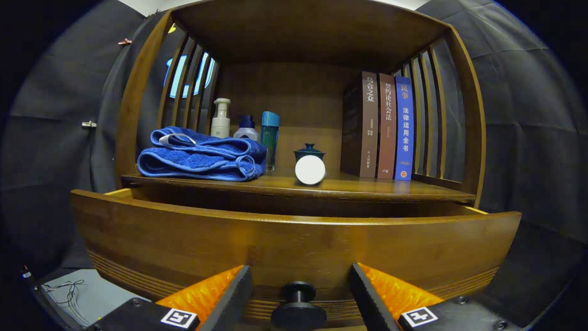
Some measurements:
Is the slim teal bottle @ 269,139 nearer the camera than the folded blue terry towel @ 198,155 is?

no

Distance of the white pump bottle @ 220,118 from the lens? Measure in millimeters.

approx. 434 millimeters

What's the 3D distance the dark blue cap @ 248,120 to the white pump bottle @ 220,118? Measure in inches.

approx. 2.5 inches

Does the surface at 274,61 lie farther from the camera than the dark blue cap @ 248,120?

yes

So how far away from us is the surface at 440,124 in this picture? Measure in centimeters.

approx. 31.6 centimeters

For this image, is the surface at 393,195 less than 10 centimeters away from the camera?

no

